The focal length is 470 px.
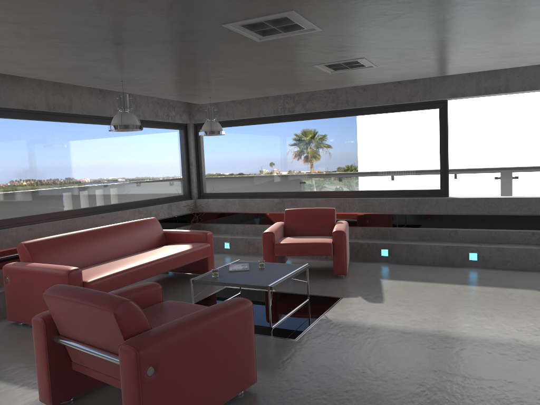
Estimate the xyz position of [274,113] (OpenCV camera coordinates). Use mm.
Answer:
(80, -1579, 8312)

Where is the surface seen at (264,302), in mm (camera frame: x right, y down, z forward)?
(-65, 1177, 5480)

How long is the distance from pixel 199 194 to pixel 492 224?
5.31 metres

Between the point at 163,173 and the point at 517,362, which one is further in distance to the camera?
the point at 163,173

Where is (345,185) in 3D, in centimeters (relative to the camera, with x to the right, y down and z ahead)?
(130, -30, 805)

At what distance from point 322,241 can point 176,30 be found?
3.74 m

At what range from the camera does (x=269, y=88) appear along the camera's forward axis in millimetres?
6383

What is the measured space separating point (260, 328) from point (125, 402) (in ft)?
6.96

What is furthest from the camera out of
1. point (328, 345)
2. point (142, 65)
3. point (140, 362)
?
point (142, 65)

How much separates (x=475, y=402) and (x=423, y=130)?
508 centimetres

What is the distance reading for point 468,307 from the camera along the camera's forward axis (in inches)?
196

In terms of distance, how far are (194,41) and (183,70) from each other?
1183 mm

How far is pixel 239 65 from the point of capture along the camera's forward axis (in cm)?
481

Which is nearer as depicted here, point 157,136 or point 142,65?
point 142,65

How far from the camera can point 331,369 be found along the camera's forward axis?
3.65m

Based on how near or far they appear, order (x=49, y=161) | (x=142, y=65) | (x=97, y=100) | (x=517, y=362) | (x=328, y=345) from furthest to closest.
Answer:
1. (x=97, y=100)
2. (x=49, y=161)
3. (x=142, y=65)
4. (x=328, y=345)
5. (x=517, y=362)

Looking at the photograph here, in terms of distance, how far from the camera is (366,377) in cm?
349

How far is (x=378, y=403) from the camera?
3.13m

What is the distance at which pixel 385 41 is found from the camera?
409 centimetres

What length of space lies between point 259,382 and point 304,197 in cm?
508

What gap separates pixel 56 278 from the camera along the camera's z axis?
4678 millimetres

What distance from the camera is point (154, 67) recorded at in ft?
15.4

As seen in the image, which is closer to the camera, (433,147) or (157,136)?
(433,147)
